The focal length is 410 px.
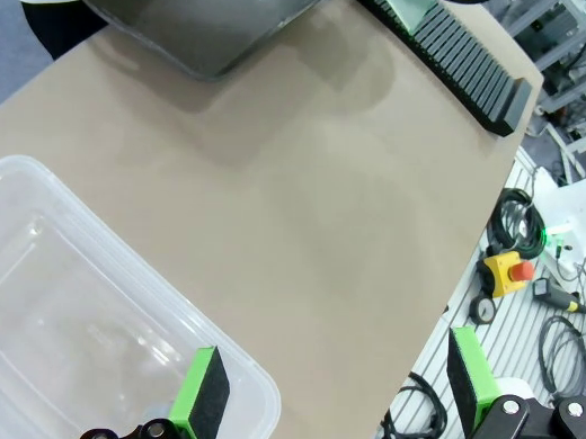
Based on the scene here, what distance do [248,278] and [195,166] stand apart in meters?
0.14

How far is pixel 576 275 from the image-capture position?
0.86 meters

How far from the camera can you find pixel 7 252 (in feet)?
1.16

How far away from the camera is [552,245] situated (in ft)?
2.70

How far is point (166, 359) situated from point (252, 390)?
113mm

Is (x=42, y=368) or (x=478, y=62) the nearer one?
(x=42, y=368)

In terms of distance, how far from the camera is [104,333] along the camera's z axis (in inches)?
14.70

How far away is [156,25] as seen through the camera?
0.44 metres

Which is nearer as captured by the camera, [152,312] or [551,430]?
[551,430]

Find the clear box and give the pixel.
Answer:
(47, 329)

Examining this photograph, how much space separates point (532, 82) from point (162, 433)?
3.264ft

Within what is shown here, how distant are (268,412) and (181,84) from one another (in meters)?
0.39

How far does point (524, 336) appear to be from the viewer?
77.3 centimetres

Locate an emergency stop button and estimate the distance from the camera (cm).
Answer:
(514,271), 70.4 cm

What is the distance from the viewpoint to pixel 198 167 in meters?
0.46

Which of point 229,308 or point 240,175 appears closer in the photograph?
point 229,308

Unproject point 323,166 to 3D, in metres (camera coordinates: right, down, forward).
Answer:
(0.040, -0.069, 0.525)

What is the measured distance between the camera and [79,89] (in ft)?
1.41

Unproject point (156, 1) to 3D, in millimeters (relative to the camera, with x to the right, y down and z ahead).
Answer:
(-172, -275, 445)
